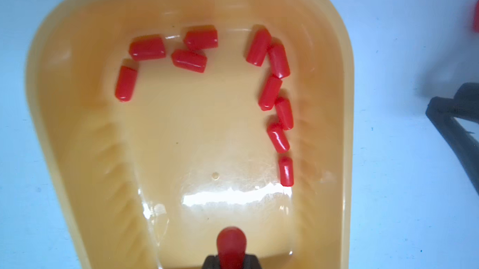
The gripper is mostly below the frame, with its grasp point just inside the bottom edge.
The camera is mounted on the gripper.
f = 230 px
Prompt: What is the Euclidean distance from the gripper fingertips to the yellow-orange storage box at pixel x=72, y=152 (millimeters)? Roughly is fine.
Response: 109 mm

